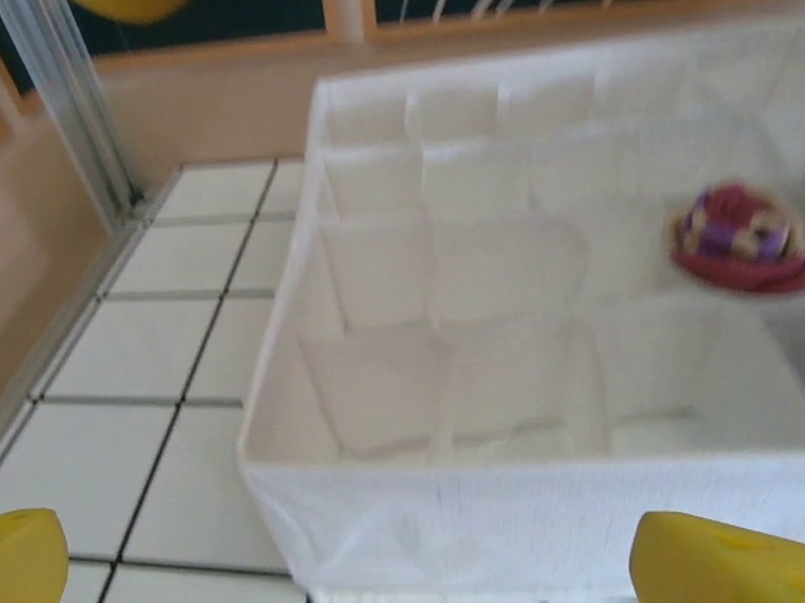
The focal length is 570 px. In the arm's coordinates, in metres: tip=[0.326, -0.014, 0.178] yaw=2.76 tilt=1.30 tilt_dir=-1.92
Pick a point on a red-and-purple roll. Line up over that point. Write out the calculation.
Red-and-purple roll: pixel (736, 234)
Where the gripper would land: below the picture
Error right in the picture ~ 0.156 m
Error up in the picture ~ 0.154 m
Picture right, in the arm's axes = (cos(yaw), sin(yaw)) = (cos(2.76), sin(2.76)) = (-0.928, 0.372)
Picture up, in the arm's axes = (-sin(yaw), cos(yaw)) = (-0.372, -0.928)
Move = error right * picture right + error up * picture up = 0.156 * (-0.928, 0.372) + 0.154 * (-0.372, -0.928) = (-0.202, -0.085) m
Goal = tip + move = (0.326, -0.014) + (-0.202, -0.085) = (0.124, -0.099) m
Length of the move = sqrt((-0.202)**2 + (-0.085)**2) = 0.219 m
Lined up before moving (within 0.02 m)? 0.219 >= 0.02, so no
